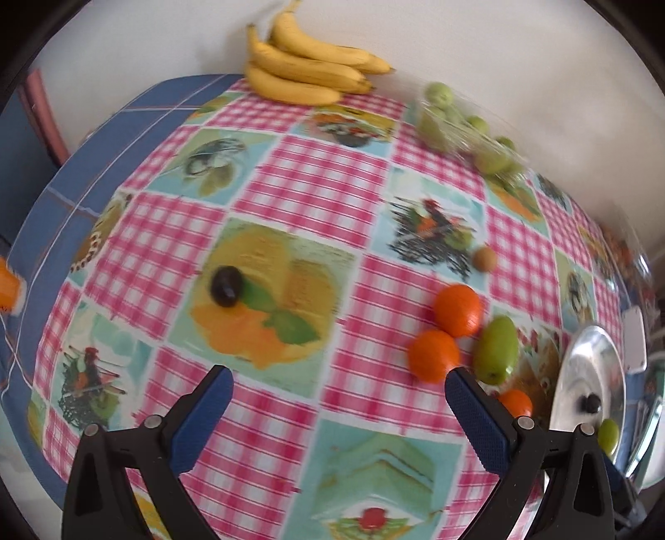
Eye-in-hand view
Between the point at (371, 96) and the dark plum seen at (226, 285), what's closest to the camera?
a. the point at (371, 96)
b. the dark plum seen at (226, 285)
Answer: b
What distance separates the point at (509, 308) from the camera?
a. 20.6 centimeters
b. 9.8 centimeters
c. 4.6 centimeters
Answer: a
Give me the depth of the point at (471, 387).
a. 38.8 centimeters
b. 4.0 centimeters
c. 8.5 centimeters
d. 18.1 centimeters
Answer: c
distance camera the point at (539, 290)
a. 46.3 centimeters
b. 22.2 centimeters
Answer: b
If you measured from the camera, would the point at (219, 285) or the point at (508, 160) be closer?
a. the point at (219, 285)
b. the point at (508, 160)
Answer: a
